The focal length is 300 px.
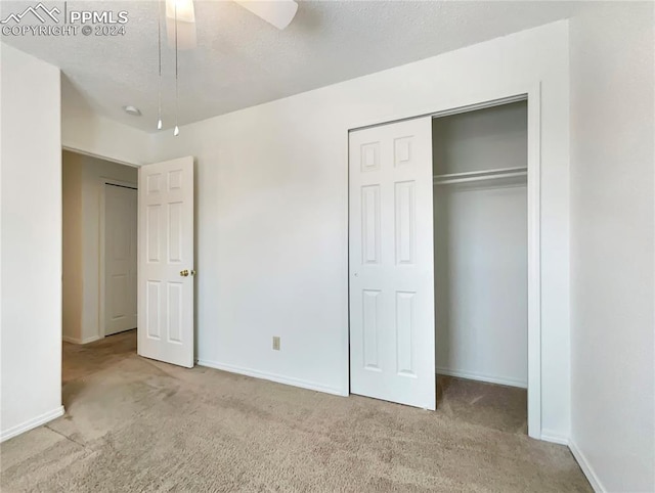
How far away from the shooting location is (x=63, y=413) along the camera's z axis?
83.7 inches

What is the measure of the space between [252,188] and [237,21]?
131cm

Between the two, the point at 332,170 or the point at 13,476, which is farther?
the point at 332,170

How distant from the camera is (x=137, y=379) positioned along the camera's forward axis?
106 inches

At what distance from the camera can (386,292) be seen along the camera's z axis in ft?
7.54

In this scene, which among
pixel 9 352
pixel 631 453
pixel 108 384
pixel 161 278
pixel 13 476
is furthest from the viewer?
pixel 161 278

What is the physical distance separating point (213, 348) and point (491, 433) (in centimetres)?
242

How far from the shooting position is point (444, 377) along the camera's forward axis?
2.78 m

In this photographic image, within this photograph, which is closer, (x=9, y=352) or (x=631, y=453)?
(x=631, y=453)

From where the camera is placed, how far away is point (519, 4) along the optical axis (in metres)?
1.65

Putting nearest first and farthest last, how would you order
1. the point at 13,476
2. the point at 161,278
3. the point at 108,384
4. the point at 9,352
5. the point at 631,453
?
the point at 631,453, the point at 13,476, the point at 9,352, the point at 108,384, the point at 161,278

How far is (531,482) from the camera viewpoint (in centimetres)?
148

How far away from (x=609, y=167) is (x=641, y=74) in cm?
37

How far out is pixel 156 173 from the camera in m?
3.20

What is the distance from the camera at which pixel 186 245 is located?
300 cm

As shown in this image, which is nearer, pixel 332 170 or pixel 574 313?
pixel 574 313

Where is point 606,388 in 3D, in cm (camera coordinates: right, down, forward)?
(126, 64, 137)

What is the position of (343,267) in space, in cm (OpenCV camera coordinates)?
(13, 17, 240)

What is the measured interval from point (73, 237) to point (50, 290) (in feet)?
7.67

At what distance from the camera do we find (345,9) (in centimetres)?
166

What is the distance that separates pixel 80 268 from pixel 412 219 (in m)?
4.16

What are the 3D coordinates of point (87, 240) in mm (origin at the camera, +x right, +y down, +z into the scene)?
(-3106, -73, 3914)

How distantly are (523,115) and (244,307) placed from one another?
9.78 feet
